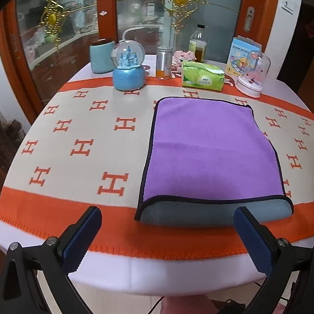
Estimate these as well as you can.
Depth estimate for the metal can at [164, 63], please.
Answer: Roughly 44.4 cm.
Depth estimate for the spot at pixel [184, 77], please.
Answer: Roughly 43.5 cm.
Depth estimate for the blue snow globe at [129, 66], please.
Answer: Roughly 38.9 cm.
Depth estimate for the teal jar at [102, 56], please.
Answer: Roughly 47.8 cm.
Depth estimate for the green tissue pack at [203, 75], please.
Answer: Roughly 42.1 cm.
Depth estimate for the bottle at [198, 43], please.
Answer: Roughly 51.2 cm.
